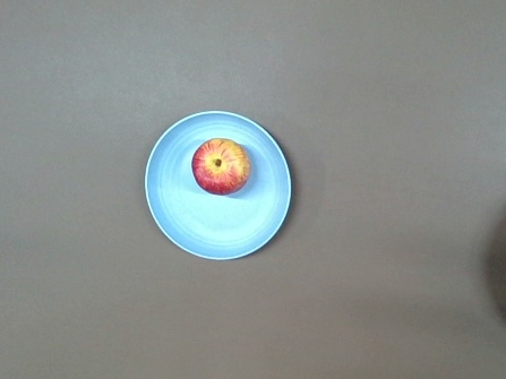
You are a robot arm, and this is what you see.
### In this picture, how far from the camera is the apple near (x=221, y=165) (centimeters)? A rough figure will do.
54 centimeters.

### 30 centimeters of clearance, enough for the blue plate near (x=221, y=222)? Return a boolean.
True

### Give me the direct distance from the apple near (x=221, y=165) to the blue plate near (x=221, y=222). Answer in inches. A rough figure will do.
4 inches.

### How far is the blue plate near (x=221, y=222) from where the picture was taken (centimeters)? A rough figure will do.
61 centimeters.

